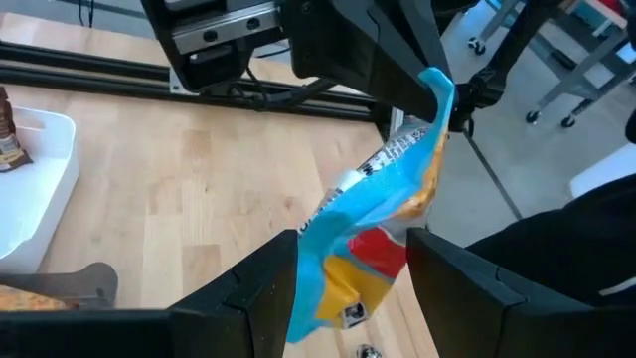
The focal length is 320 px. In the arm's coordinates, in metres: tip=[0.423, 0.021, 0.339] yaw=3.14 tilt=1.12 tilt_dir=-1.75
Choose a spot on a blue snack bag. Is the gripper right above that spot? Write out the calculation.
Blue snack bag: pixel (374, 224)
Going straight down, the gripper lands at: (350, 238)
Offset right in the picture ~ 0.004 m
Offset up in the picture ~ 0.001 m
Picture right, in the arm's axes = (cos(yaw), sin(yaw)) = (cos(3.14), sin(3.14)) = (-1.000, 0.002)
Picture up, in the arm's axes = (-sin(yaw), cos(yaw)) = (-0.002, -1.000)
Move = offset right * picture right + offset up * picture up = 0.004 * (-1.000, 0.002) + 0.001 * (-0.002, -1.000) = (-0.004, -0.001) m
New position = tip + move = (0.423, 0.021) + (-0.004, -0.001) = (0.419, 0.020) m
Distance to move = sqrt((-0.004)**2 + (-0.001)**2) = 0.004 m
Lined up (within 0.02 m)? 0.004 < 0.02, so yes
